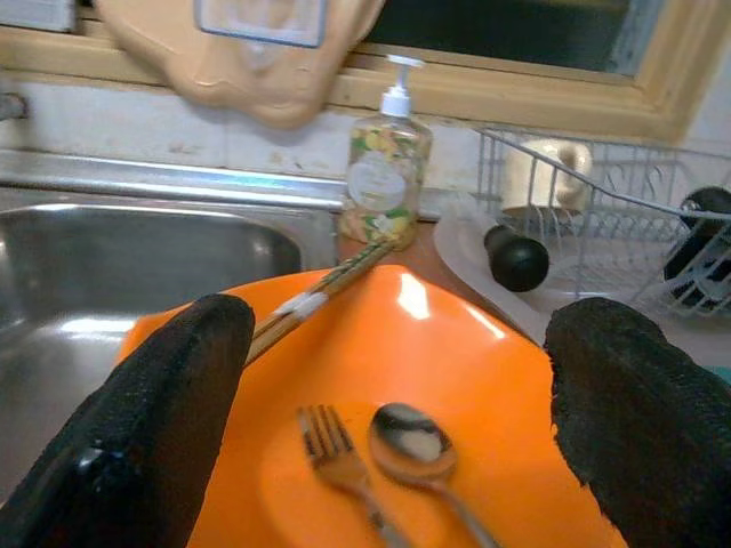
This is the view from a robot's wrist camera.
(1) Estimate how far the point at <380, 348> lies from the point at <331, 458> in the physical scene. (in millimetres) A rough figure will do. Leave out the unit.
Solution: 67
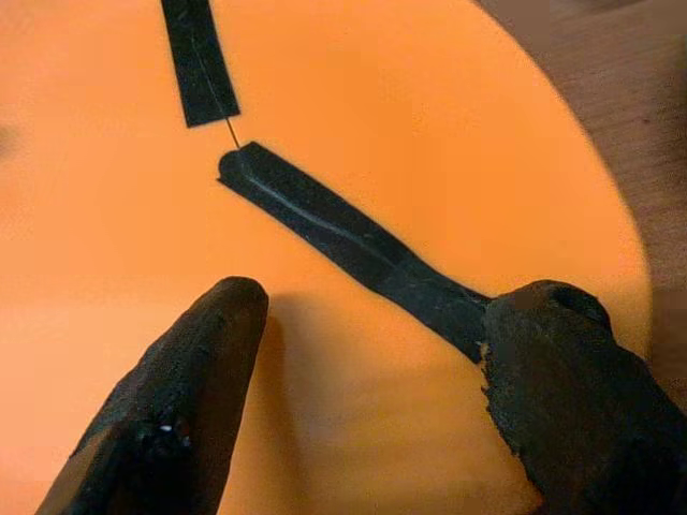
(2) Estimate how far the point at <4, 258> lies from the point at <198, 300> in the physical scene. (in millimetres) A rough figure will do. Leave out the unit.
Solution: 75
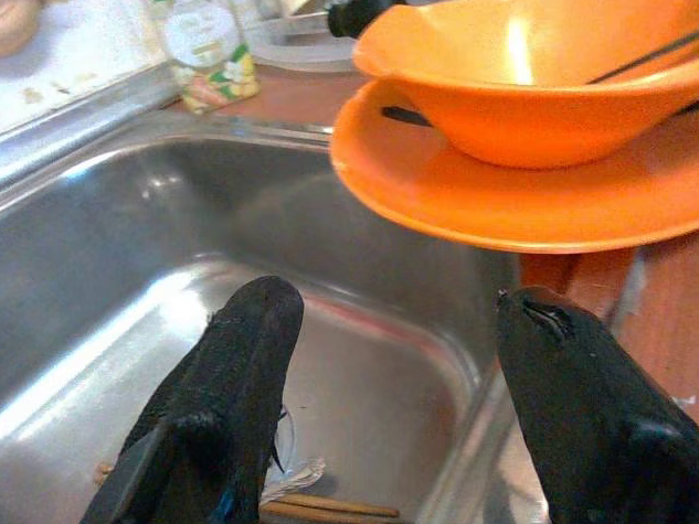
(3) Estimate how far the point at <73, 467> lies from the point at <456, 325> in the physical scene. (in millimetres) A rough figure will do. Leave out the unit.
Solution: 310
